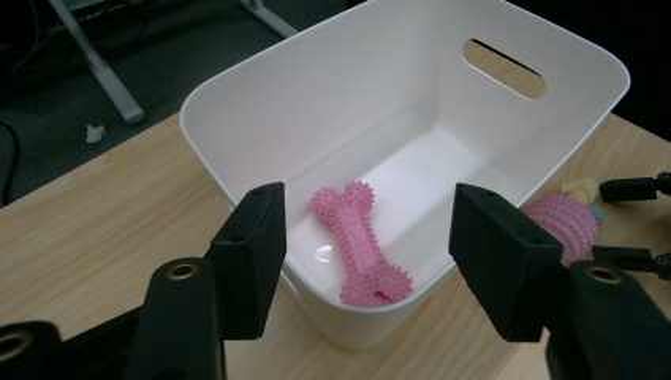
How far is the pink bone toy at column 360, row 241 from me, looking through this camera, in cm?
It's roughly 28.3 cm from the lens.
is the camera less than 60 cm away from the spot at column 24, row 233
Yes.
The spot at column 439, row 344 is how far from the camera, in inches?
10.7 in.
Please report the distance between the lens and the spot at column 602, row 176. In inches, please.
14.3 in, roughly.
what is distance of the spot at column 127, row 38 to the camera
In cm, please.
Maybe 155.0 cm.
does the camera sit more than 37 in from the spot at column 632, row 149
No.
